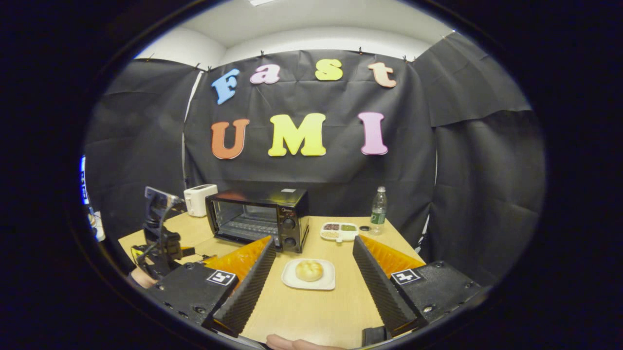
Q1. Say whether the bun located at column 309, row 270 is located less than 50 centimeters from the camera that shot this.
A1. yes

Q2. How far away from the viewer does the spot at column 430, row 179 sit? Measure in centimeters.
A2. about 79 centimeters

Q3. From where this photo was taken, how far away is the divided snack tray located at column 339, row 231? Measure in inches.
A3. about 23 inches

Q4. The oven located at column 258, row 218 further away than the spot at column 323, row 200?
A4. no

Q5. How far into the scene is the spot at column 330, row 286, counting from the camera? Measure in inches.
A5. about 11 inches

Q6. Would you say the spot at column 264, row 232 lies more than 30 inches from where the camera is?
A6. no

